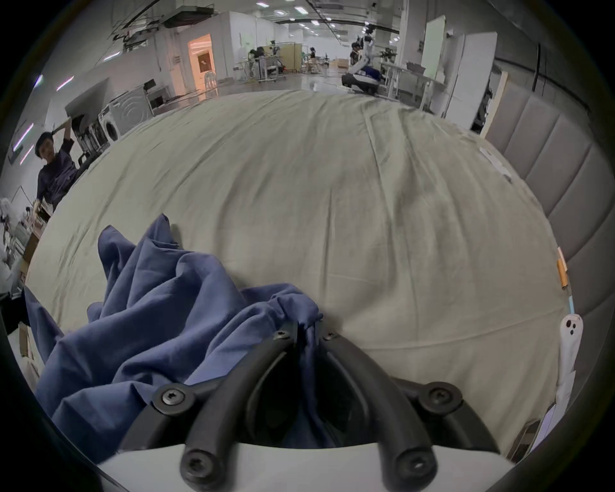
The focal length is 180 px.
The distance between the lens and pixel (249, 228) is 15 centimetres.
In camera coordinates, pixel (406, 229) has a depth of 16 centimetres.
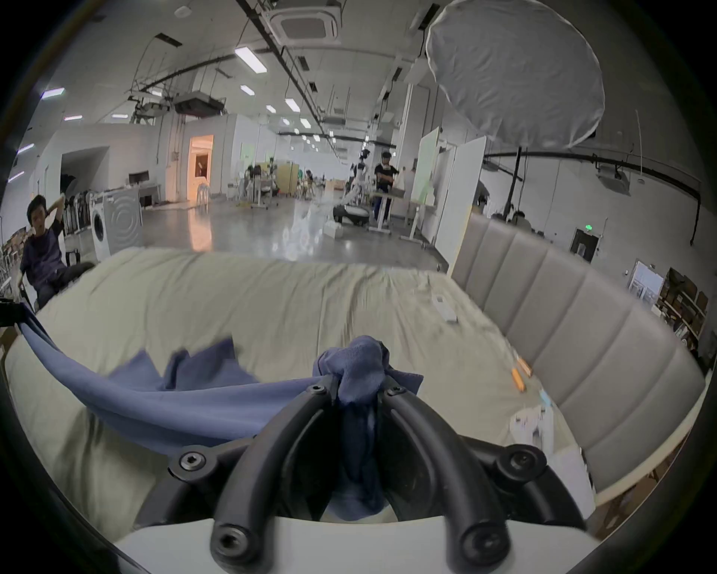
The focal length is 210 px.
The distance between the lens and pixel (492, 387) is 41 centimetres.
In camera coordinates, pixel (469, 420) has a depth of 33 centimetres.
